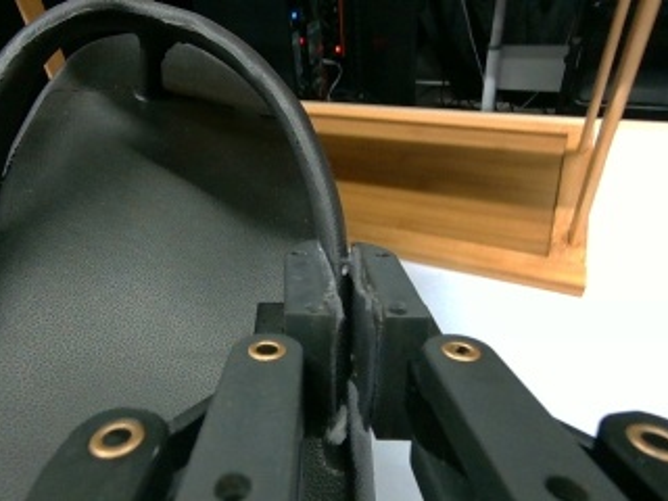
Q1. How far off is the grasped flip-flop at (92, 251) from whoever took this picture, in inches?
A1. Around 6.2 inches

Q2. closest to cam between point (435, 151) and point (393, 26)?
A2. Point (435, 151)

Q3. How far is it from the grasped flip-flop at (92, 251) over to point (520, 30), in inches?
A3. Around 75.6 inches

Q4. What's the camera depth reading for point (94, 232), in inches?
A4. Around 6.3 inches

Q5. How far away from the viewer does point (234, 253) sit, in inches?
A5. Around 6.1 inches

Q6. Determine the distance from point (583, 343) to point (234, 253). Report lengths in inches.
A6. Around 7.5 inches

Q7. how far is point (635, 40) from point (393, 26) in real life
Report lengths in inches.
A7. Around 61.7 inches

Q8. does point (635, 40) sit closer to the lens than point (520, 30) does
Yes or no?
A8. Yes

